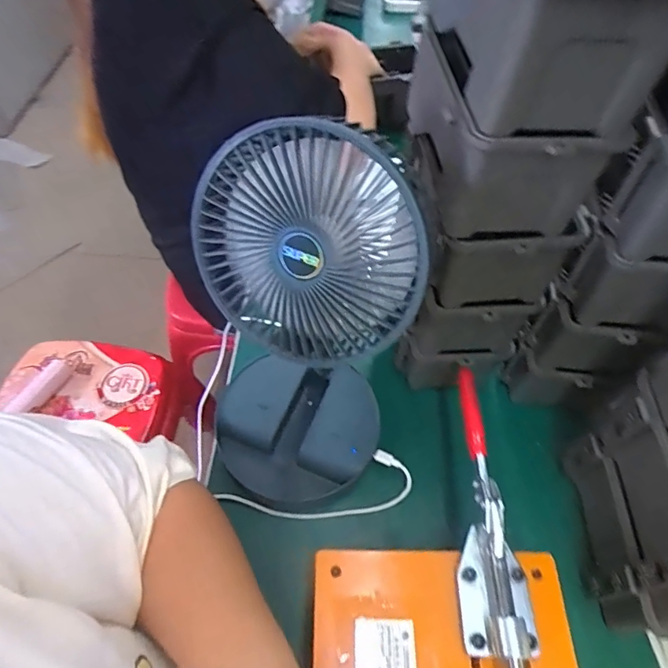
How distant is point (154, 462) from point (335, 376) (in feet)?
0.669

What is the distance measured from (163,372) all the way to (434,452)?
1.669 feet

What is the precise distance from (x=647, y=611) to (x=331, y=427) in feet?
0.912

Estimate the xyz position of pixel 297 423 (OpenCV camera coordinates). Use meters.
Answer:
(-0.039, 0.095, 0.507)

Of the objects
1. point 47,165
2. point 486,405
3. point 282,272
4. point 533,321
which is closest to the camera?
point 282,272

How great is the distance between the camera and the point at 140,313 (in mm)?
1572

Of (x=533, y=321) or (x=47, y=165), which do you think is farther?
(x=47, y=165)

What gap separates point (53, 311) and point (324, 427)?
4.581ft

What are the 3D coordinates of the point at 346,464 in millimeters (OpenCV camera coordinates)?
(12, 123, 453)

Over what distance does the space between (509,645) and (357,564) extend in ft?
0.366

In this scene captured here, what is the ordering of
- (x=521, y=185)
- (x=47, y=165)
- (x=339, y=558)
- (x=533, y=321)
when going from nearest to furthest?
(x=521, y=185) < (x=339, y=558) < (x=533, y=321) < (x=47, y=165)

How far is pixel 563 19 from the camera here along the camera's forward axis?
8.48 inches

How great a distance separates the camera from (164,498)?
359 millimetres

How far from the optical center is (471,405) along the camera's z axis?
398 millimetres

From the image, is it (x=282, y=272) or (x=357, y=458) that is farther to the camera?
(x=357, y=458)

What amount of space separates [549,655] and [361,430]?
222 mm

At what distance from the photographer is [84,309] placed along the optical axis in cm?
155.8

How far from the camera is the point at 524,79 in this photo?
0.784ft

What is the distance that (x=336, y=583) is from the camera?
1.155ft

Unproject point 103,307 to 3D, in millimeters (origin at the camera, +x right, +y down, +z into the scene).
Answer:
(-751, -86, 1563)

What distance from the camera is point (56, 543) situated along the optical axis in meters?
0.259

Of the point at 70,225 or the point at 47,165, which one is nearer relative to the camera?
the point at 70,225

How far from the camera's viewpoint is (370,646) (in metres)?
0.330
